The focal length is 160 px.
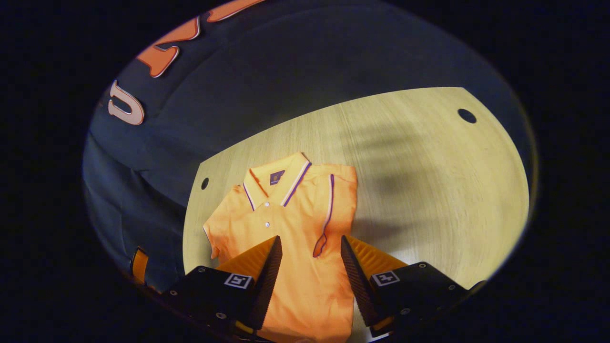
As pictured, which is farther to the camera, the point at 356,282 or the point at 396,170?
the point at 396,170

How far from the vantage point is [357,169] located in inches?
10.00

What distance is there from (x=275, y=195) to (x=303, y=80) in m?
0.277

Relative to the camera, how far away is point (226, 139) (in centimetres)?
45.3

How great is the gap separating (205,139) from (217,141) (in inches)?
1.73

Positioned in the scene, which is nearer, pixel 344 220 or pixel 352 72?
pixel 344 220

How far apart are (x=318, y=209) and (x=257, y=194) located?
0.472ft

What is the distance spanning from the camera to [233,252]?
27.4 centimetres

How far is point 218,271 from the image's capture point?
0.065 metres

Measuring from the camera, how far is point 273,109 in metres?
0.351

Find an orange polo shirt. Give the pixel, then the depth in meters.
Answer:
(295, 214), 0.262 meters

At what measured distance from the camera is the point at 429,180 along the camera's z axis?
0.184 metres

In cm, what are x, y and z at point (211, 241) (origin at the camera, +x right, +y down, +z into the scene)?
(-25.5, 20.4, 31.8)

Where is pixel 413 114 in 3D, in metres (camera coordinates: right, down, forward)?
(0.232, -0.150, 0.245)

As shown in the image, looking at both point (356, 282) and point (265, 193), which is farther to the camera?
point (265, 193)

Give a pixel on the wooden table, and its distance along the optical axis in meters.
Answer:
(429, 190), 0.178 meters

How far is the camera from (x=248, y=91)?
10.83 inches

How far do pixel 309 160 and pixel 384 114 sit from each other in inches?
8.09

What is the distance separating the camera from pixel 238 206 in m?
0.323
